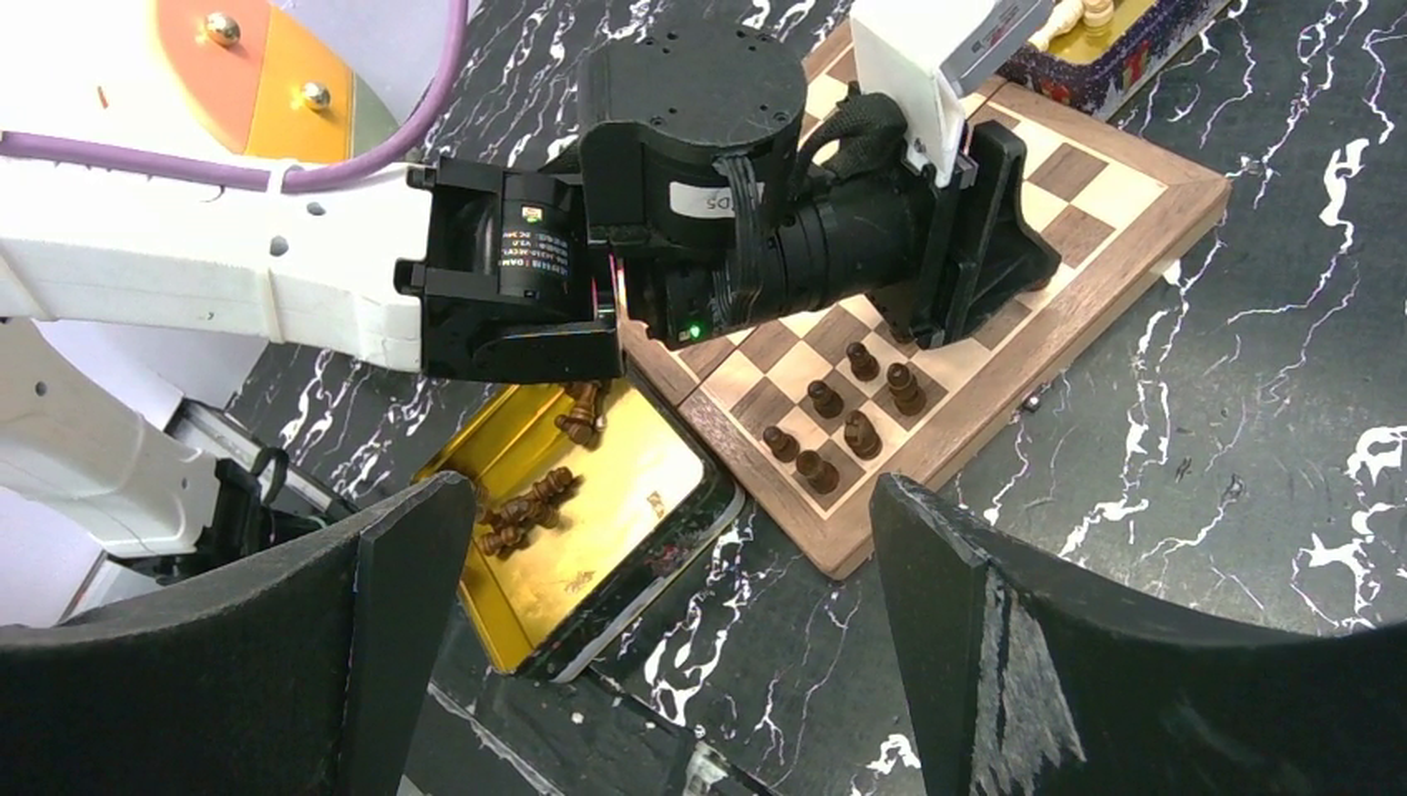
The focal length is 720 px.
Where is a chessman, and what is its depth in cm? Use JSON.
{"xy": [530, 513], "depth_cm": 47.3}
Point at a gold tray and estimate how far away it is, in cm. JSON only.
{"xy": [525, 589], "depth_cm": 47.7}
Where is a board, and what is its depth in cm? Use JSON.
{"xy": [1120, 203], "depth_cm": 37.9}
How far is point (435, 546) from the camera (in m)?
0.130
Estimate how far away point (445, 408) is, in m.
0.585
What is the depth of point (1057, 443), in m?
0.371
